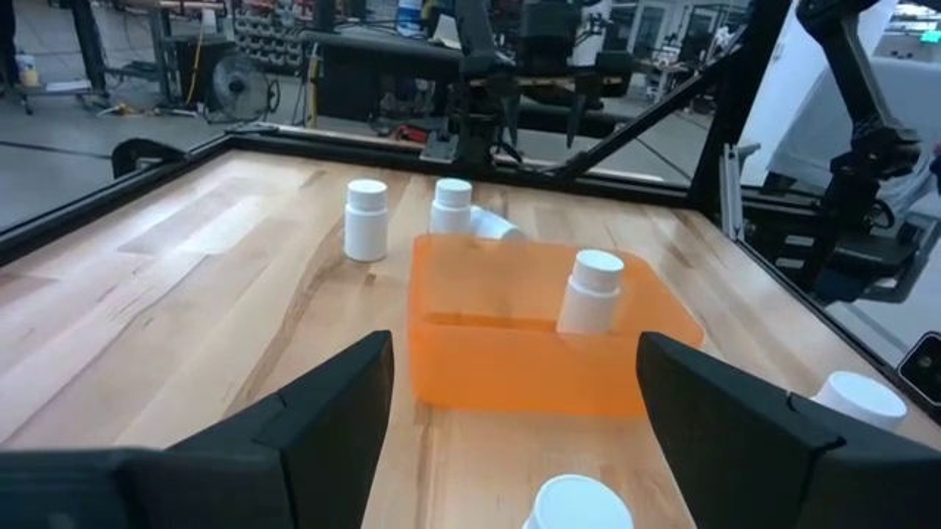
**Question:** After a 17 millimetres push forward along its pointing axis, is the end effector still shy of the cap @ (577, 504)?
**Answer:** yes

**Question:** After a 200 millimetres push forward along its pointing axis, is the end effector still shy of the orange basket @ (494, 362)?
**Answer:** no

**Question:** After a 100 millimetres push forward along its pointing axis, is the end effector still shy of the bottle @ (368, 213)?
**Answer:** yes

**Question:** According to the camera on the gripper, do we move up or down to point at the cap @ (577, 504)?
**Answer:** down

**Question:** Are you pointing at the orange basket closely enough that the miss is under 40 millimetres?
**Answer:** no

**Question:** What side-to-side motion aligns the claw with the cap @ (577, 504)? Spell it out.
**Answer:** right: twenty-seven millimetres

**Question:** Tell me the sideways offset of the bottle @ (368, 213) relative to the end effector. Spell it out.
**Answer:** left: one hundred seven millimetres

